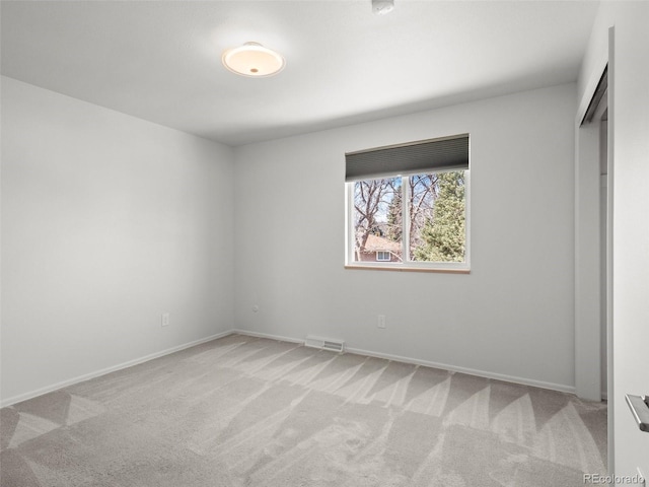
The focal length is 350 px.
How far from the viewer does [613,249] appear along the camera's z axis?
146cm

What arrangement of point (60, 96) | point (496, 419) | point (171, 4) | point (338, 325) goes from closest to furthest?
point (171, 4) → point (496, 419) → point (60, 96) → point (338, 325)

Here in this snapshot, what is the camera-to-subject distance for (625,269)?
4.17 ft

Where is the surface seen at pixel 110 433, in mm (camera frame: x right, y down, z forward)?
(-1382, 1225, 2238)

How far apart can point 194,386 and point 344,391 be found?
4.25 ft

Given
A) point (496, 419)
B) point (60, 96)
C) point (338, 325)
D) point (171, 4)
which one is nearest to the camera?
point (171, 4)

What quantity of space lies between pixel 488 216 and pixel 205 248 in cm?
329

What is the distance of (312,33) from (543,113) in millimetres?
2087

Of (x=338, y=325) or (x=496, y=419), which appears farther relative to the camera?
(x=338, y=325)

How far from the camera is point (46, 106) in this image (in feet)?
9.62

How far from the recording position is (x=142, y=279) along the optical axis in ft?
12.1

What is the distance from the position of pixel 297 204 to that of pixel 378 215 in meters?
1.03

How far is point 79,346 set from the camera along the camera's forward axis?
315cm

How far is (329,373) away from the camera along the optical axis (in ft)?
10.8

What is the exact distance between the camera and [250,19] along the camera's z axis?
2.05 metres

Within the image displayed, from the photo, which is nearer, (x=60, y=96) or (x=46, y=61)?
(x=46, y=61)

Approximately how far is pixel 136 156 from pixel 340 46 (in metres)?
2.49

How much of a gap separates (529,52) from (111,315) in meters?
4.18

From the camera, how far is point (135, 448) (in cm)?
208

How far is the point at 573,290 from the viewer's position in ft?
9.36

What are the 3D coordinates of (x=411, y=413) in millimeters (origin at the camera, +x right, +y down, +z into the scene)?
(626, 1226, 2506)

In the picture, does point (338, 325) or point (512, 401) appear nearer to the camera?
point (512, 401)

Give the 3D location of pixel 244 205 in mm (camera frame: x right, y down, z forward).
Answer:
(-1086, -519, 4738)
